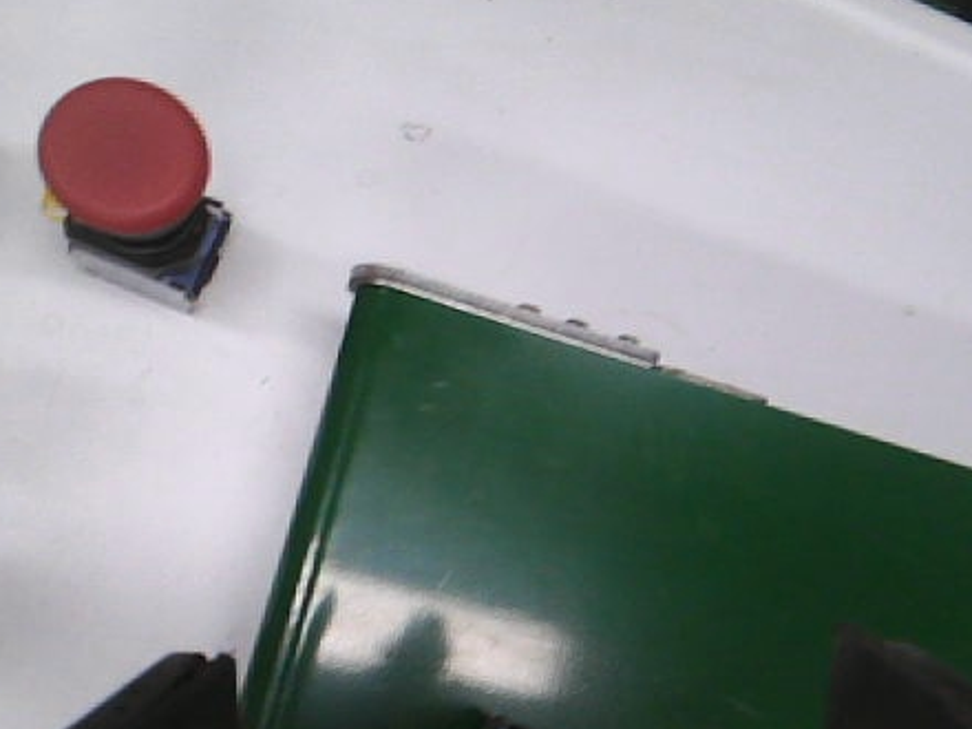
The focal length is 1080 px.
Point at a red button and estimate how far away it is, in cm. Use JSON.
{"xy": [124, 157], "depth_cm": 25.4}
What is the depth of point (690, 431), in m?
0.284
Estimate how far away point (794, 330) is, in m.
0.372
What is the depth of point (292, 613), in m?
0.257
